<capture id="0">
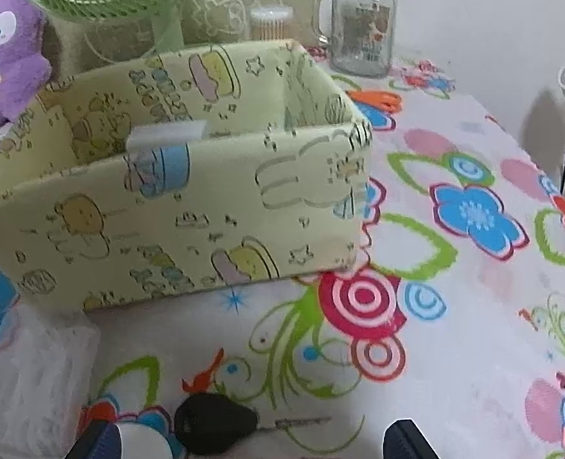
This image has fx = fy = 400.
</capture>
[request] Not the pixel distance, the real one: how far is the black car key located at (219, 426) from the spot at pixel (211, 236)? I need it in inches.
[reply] about 3.6 inches
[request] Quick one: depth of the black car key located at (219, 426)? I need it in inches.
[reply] about 6.6 inches
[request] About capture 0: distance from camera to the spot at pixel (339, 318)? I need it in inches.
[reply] about 8.5 inches
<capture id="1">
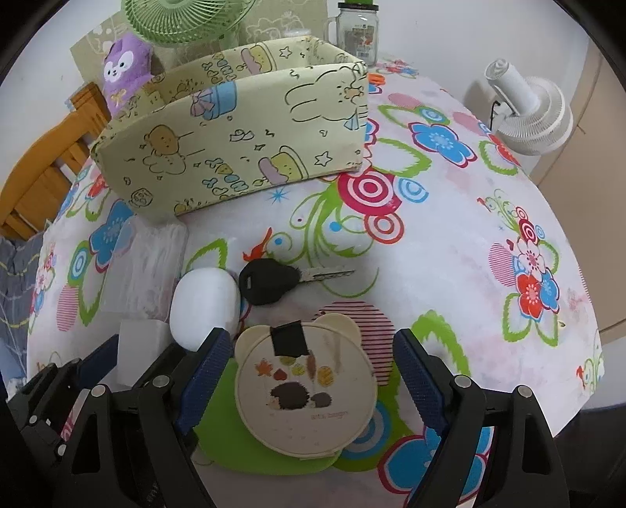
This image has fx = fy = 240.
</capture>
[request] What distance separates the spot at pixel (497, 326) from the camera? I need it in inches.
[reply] about 5.1 inches
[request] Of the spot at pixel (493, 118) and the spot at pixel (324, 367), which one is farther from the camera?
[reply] the spot at pixel (493, 118)
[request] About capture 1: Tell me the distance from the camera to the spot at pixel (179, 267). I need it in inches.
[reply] about 6.4 inches
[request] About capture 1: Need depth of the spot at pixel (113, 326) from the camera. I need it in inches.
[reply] about 5.8 inches
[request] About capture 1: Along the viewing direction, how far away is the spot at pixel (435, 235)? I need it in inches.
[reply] about 6.4 inches
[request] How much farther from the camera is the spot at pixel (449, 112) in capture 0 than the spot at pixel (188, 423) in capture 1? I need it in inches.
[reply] 13.8 inches
